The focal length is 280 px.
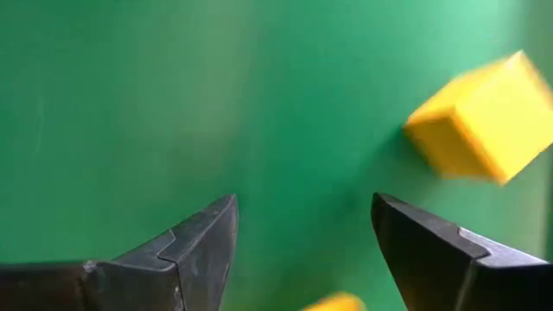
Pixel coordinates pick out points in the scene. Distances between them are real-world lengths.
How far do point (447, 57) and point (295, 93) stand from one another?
0.066m

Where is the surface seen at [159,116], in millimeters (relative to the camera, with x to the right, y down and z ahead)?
(-48, -16, 108)

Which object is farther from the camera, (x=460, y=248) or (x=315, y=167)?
(x=315, y=167)

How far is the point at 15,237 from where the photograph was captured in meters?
0.105

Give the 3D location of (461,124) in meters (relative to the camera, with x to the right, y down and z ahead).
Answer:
(0.055, -0.010, 0.086)

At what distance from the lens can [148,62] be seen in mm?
108

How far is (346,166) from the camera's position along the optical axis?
11.5 cm

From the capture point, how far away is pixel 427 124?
10.1 centimetres

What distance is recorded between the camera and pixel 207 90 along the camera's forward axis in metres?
0.110

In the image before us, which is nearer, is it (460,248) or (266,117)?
(460,248)

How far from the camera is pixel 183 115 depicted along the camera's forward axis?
109mm

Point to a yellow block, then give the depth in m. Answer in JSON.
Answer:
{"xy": [481, 120], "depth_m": 0.086}

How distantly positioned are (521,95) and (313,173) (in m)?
0.072

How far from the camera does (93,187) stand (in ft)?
0.351

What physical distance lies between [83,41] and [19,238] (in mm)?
78

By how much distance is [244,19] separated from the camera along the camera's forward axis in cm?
11.1

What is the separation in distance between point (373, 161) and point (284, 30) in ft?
0.210

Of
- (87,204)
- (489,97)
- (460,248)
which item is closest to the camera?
(460,248)
